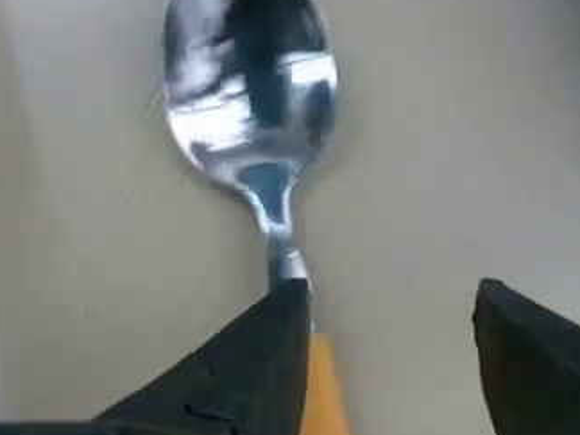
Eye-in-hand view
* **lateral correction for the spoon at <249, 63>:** left
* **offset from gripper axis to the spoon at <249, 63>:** left by 1.3 inches and up by 1.5 inches
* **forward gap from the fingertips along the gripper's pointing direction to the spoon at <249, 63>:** 2.3 inches
